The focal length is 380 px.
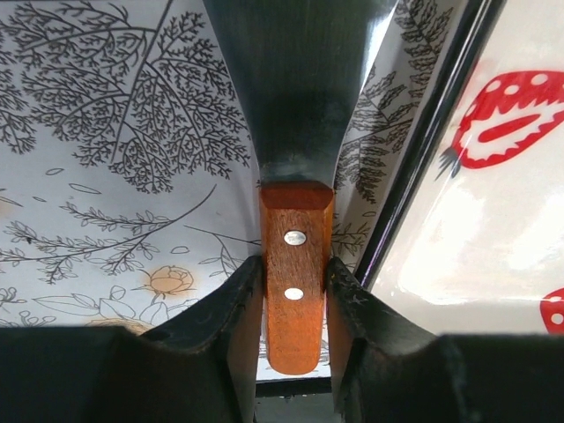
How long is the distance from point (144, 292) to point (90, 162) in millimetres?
67

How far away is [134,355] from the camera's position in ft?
0.13

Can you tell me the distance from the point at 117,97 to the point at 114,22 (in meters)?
0.02

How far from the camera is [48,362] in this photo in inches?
1.30

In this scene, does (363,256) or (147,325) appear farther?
(147,325)

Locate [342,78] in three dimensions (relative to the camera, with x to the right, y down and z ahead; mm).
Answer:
(15, -33, 95)

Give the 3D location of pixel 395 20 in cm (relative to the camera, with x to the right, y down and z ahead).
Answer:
(2.7, -4.6, 9.0)

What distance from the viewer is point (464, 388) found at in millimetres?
30

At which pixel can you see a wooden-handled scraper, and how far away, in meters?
(295, 256), 0.124 meters

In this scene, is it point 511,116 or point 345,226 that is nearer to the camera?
point 511,116

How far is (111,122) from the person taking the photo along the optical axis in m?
0.11

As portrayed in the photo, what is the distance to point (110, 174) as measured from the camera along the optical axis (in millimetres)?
119

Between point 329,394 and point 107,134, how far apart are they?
0.21 meters

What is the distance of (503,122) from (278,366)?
126 millimetres

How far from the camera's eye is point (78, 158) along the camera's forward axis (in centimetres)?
11.5

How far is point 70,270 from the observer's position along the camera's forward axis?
0.494 ft

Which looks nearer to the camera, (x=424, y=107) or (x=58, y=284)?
(x=424, y=107)

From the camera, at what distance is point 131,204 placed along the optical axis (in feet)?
0.42
